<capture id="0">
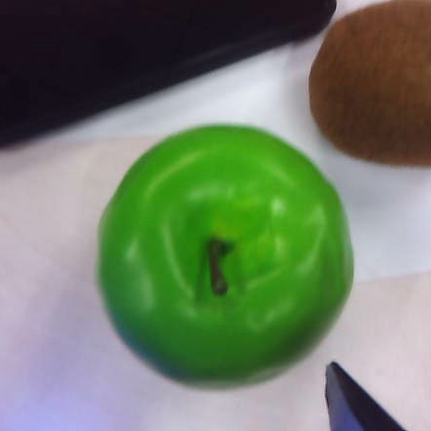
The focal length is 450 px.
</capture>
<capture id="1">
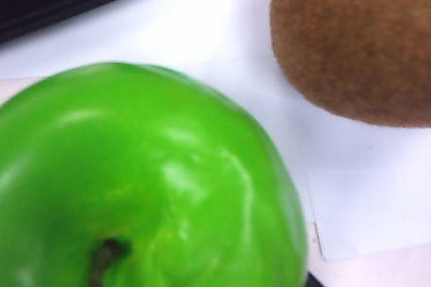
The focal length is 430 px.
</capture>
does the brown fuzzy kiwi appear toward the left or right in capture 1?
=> Right.
